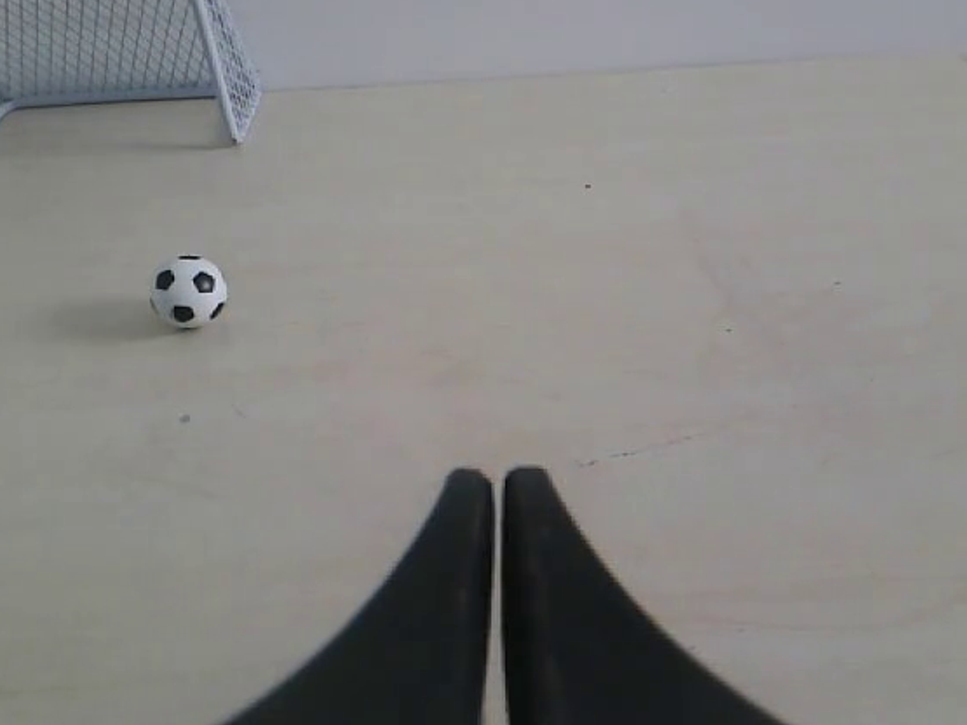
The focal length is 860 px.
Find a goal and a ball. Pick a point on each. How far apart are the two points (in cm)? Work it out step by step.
Goal: at (75, 30), depth ≈ 62.2 cm
Ball: at (187, 283), depth ≈ 41.2 cm
Offset in the image plane ≈ 24.3 cm
Depth offset = 62.2 - 41.2 = 21.0 cm
Total distance = sqrt(offset in the image plane^2 + depth offset^2) = sqrt(24.3^2 + 21.0^2) = 32.1 cm
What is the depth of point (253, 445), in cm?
36.7
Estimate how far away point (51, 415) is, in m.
0.389
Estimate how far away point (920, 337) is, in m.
0.402
